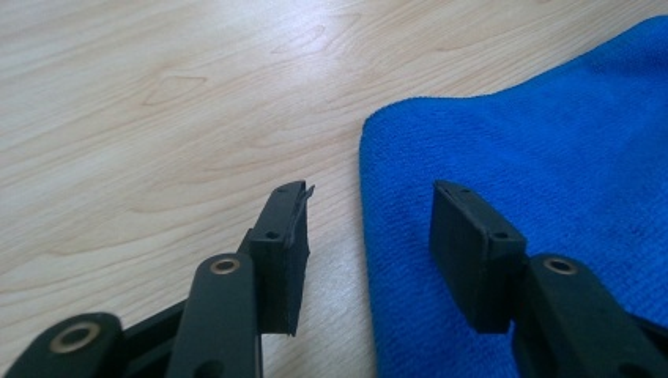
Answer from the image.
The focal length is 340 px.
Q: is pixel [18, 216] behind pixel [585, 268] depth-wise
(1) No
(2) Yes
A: 2
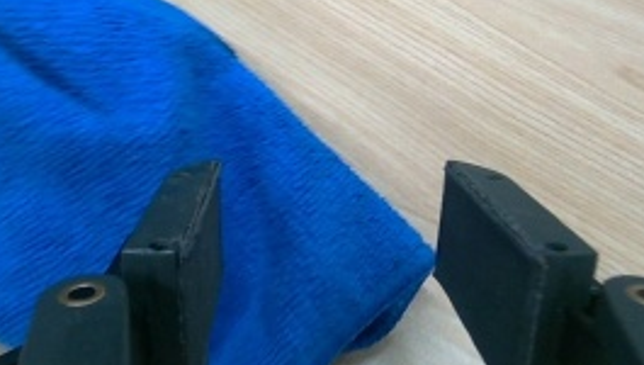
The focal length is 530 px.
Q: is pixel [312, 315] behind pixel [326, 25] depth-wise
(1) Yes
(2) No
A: 2
